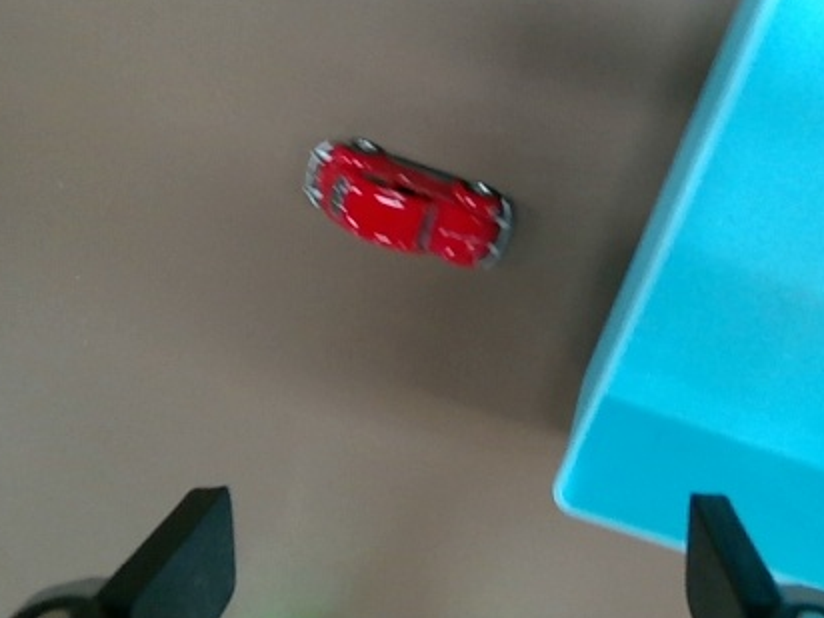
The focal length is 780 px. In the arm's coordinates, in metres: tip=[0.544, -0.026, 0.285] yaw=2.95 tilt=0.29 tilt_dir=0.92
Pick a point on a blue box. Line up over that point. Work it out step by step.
Blue box: pixel (675, 351)
Spot straight below the gripper: (561, 146)
Offset right in the picture: about 0.070 m
Offset up in the picture: about -0.127 m
Picture right, in the arm's axes = (cos(yaw), sin(yaw)) = (cos(2.95), sin(2.95)) = (-0.982, 0.190)
Picture up, in the arm's axes = (-sin(yaw), cos(yaw)) = (-0.190, -0.982)
Move = offset right * picture right + offset up * picture up = 0.070 * (-0.982, 0.190) + (-0.127) * (-0.190, -0.982) = (-0.045, 0.138) m
Goal = tip + move = (0.544, -0.026) + (-0.045, 0.138) = (0.499, 0.112) m
Length of the move = sqrt((-0.045)^2 + 0.138^2) = 0.145 m
Lined up before the move (within 0.02 m)? 0.145 >= 0.02, so no
